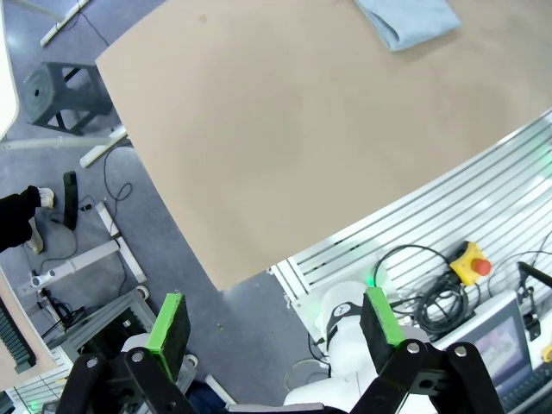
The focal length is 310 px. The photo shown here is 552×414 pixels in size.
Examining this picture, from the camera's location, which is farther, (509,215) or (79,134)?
(79,134)

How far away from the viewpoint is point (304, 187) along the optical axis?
56.7 centimetres

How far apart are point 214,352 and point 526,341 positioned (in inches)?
62.45

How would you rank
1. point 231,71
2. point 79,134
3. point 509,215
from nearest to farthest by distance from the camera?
point 231,71, point 509,215, point 79,134

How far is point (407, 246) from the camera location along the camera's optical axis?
2.273 ft

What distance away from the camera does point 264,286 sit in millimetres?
1590

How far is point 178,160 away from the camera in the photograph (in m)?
0.589

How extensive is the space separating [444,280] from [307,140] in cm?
47.2

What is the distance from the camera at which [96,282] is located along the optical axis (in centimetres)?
172.9

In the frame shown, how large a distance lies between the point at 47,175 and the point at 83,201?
0.382m

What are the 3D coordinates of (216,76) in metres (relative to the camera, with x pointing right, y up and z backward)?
(-0.112, 0.260, -0.550)

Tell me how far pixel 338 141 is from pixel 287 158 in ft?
0.319

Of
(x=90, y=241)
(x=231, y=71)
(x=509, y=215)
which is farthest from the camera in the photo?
(x=90, y=241)

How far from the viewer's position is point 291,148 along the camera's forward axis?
558 mm

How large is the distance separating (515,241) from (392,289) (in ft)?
1.212

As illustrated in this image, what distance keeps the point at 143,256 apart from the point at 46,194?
0.799m

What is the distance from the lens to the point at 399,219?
68.7cm

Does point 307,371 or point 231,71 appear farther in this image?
point 307,371

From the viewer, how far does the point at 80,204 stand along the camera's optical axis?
5.427 feet

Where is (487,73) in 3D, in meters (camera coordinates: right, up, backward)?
(0.422, 0.276, -0.475)

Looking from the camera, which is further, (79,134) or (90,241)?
(90,241)

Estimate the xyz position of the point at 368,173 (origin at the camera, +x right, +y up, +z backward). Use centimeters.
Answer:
(16.9, 7.1, -54.7)

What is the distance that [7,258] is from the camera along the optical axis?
1.857m
